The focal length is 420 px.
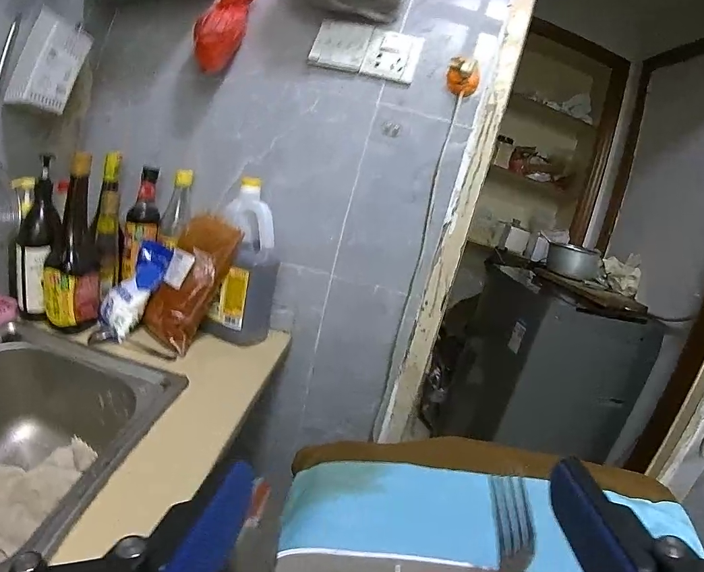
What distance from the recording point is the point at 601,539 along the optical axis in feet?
0.21

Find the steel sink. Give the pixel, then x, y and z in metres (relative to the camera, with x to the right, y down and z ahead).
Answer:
(92, 365), at (-0.361, 0.093, 0.483)

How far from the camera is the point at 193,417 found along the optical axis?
437 mm

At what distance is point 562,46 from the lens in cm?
162.1

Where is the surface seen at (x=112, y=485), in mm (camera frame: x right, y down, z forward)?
(-228, 169, 303)

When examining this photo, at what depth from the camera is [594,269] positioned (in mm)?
1344

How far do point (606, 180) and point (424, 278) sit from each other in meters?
1.56

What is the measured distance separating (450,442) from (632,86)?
2039 millimetres

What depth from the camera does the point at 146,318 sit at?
596 mm

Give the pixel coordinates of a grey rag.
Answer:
(14, 504)

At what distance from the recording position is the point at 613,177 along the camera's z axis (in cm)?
165.0

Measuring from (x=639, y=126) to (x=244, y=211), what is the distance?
1.84m

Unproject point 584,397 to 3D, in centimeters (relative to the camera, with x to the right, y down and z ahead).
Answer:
(71.6, 32.9, 110.2)

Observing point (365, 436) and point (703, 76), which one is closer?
point (365, 436)

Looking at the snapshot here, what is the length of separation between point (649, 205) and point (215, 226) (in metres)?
1.58

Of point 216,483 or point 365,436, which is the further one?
point 365,436

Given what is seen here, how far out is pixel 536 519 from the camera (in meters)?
0.35

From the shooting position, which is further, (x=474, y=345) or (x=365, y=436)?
(x=474, y=345)

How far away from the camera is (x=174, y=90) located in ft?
2.13

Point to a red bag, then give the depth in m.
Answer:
(226, 21), 0.546 m
